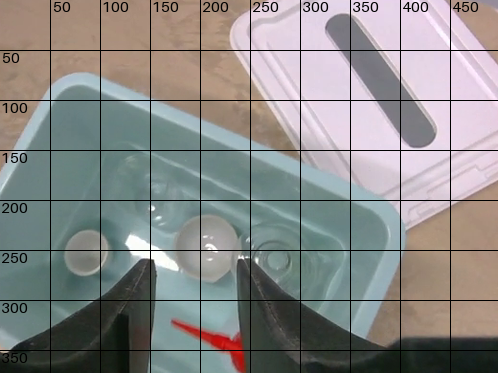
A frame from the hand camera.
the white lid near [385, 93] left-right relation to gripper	right
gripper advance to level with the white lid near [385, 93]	287 millimeters
